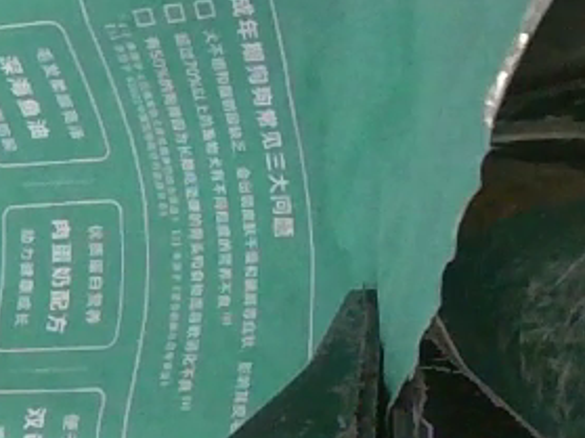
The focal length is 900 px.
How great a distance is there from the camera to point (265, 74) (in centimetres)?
16.4

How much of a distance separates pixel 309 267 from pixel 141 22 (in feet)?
0.176

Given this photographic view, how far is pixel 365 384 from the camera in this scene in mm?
101

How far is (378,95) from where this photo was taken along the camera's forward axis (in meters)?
0.154

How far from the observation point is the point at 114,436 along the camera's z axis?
0.182 meters

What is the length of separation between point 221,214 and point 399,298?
0.063 meters

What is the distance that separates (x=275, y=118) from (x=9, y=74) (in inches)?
2.02

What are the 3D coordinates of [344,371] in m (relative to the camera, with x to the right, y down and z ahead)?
(0.006, 0.018, 0.106)

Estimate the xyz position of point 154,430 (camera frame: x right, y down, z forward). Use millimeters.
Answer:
(-26, 41, 181)

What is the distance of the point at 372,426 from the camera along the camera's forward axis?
90mm

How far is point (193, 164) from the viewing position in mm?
176

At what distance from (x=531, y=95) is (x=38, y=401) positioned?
4.55 inches

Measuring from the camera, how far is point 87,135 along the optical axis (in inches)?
7.08

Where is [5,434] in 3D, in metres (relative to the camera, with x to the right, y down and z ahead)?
(-0.056, 0.043, 0.188)

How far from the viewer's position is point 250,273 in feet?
0.581

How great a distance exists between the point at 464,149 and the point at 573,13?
44 millimetres

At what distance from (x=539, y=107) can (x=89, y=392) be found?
4.21 inches

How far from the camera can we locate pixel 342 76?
0.517 ft
